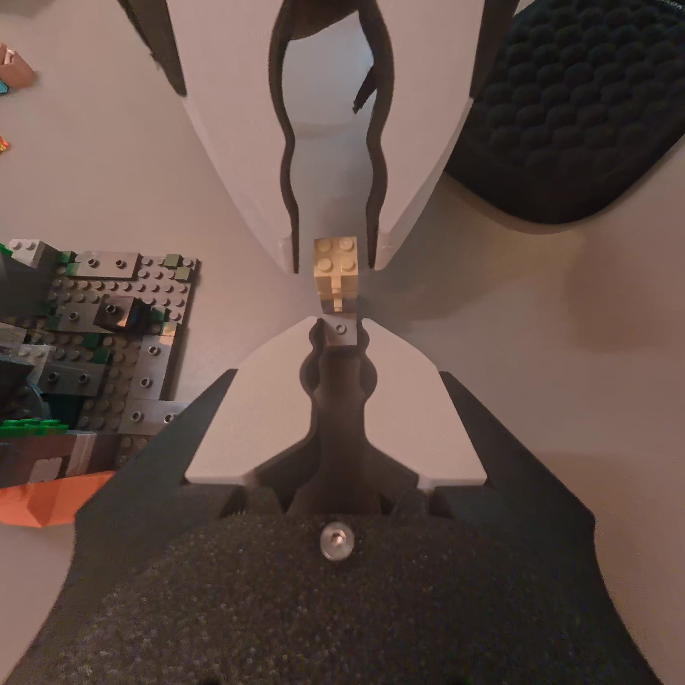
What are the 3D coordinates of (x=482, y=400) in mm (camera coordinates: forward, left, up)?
(137, -67, -28)

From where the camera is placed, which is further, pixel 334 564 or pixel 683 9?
pixel 683 9

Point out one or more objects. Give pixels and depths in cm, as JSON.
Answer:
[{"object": "black quilted cushion", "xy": [593, 111], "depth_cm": 15.6}]

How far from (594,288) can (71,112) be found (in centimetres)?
35.8

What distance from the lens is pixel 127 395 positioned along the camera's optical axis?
142 mm

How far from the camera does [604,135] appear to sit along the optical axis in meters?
0.152

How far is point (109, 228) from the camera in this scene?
0.578 ft

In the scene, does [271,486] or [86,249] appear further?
[86,249]

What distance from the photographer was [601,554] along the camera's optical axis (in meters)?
0.117

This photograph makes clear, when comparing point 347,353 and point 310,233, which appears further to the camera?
point 310,233

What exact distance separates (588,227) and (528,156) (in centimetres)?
5.2

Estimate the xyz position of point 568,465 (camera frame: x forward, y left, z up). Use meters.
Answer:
(0.127, -0.100, -0.055)

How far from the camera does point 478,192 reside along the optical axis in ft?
0.548

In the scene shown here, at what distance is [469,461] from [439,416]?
14 millimetres

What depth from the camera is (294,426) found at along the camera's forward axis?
7.4 centimetres

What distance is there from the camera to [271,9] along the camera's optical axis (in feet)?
0.209

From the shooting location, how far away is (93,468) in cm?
12.4

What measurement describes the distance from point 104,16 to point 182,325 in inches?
11.54
